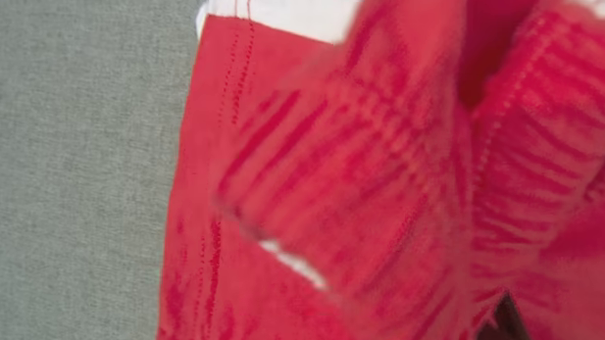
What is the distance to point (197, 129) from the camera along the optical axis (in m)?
0.193

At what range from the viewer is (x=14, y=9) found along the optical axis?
0.250 m

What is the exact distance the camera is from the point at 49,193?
9.33 inches

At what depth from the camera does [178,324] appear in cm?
19.4

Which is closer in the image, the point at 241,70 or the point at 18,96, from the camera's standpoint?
the point at 241,70

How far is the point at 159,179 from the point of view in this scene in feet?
0.693

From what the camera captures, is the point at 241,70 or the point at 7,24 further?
the point at 7,24

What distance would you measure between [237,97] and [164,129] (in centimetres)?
4.5

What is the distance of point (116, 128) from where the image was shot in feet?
0.727

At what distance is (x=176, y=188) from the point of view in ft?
0.658

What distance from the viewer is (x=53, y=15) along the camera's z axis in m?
0.239

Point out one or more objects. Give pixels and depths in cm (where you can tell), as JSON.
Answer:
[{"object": "bunched waistband", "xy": [428, 171]}, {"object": "garment", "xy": [241, 288], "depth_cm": 17.5}]

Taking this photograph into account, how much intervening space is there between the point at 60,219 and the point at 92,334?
5.1 cm

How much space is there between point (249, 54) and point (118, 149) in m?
0.077

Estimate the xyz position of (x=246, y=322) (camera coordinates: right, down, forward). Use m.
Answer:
(-0.019, 0.053, 0.173)

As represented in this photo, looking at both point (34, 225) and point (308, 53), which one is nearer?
point (308, 53)

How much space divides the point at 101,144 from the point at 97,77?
0.089 feet

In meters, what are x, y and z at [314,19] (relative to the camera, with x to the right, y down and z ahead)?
(0.005, -0.049, 0.169)
